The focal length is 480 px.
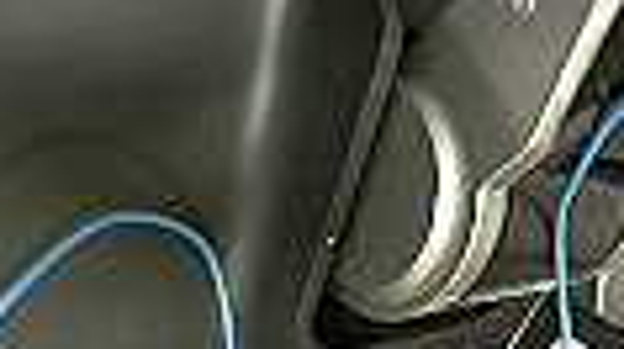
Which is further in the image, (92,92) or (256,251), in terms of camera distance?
(256,251)

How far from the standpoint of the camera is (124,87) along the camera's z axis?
0.616 ft

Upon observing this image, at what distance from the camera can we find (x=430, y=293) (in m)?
0.200

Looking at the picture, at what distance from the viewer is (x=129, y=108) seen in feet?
0.625

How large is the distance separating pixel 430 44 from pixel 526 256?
0.343ft

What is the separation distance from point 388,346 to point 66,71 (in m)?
0.221

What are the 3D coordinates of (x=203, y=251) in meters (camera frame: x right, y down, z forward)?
(-0.050, 0.036, 0.224)

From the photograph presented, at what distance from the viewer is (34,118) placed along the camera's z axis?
174 mm

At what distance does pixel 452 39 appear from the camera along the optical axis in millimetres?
196

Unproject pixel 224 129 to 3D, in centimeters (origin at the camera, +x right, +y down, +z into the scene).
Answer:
(-3.8, -2.0, 21.3)

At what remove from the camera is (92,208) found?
192mm

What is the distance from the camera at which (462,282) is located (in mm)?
197

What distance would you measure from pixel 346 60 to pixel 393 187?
2.32 inches

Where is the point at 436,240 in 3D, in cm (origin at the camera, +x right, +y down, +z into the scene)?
(5.2, 2.7, 19.3)

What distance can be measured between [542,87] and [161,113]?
147mm

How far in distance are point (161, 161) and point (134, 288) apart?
0.188 feet

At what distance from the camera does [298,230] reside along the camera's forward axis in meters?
0.228

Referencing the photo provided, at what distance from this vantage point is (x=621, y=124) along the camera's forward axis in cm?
18.4

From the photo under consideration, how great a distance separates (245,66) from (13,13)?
0.273 feet
